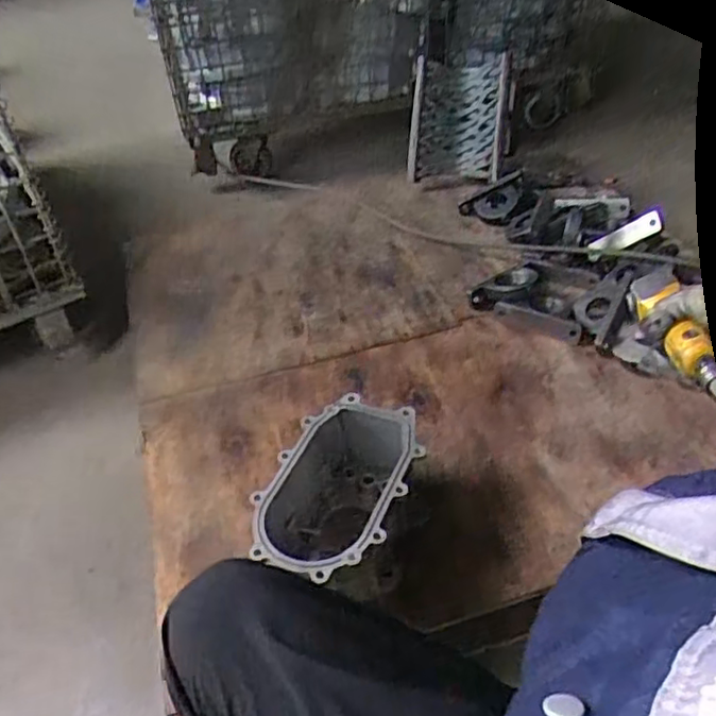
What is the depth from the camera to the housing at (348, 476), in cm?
87.5
